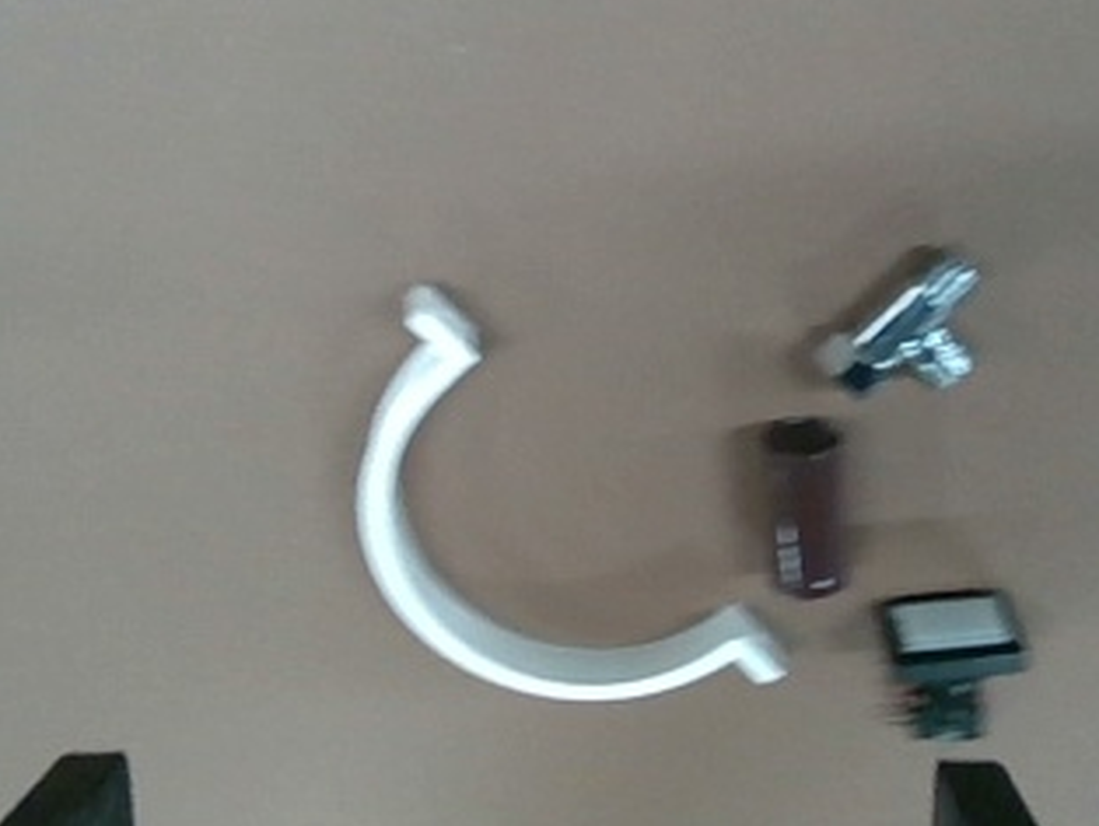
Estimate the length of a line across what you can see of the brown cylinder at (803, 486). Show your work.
Real size ≈ 6.6 cm
Edges: (802, 417), (807, 596)
Size in the image = √((807 - 802)² + (596 - 417)²) = 179 px
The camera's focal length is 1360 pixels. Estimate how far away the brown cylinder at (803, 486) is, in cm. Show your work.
Distance from the camera = focal length · real size / size in the image = 1360 · 6.6 / 179 = 50.1 cm
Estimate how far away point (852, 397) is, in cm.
49.7
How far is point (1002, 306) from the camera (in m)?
0.485
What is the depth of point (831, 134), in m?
0.461
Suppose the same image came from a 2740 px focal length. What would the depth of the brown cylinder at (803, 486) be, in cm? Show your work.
Distance from the camera = focal length · real size / size in the image = 2740 · 6.6 / 179 = 101.0 cm
